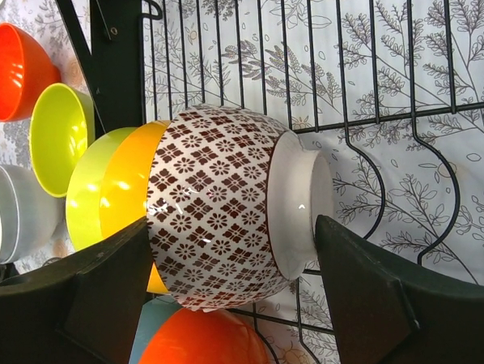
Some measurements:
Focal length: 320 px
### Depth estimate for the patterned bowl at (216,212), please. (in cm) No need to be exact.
13

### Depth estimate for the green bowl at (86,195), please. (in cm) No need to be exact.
18

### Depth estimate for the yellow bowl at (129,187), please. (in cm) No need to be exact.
16

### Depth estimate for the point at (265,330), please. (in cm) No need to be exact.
25

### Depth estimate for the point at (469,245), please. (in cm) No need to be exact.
17

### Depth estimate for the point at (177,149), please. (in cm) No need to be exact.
14

